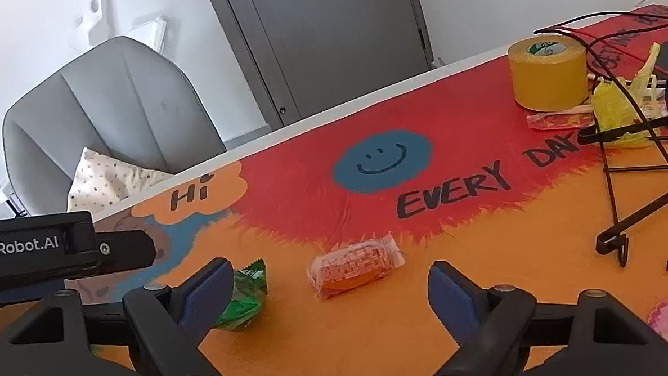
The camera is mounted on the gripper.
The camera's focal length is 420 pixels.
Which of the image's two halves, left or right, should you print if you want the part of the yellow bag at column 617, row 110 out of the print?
left
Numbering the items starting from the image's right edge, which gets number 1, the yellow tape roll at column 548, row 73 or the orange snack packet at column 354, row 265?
the yellow tape roll
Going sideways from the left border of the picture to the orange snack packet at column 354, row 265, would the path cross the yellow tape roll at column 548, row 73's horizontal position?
no
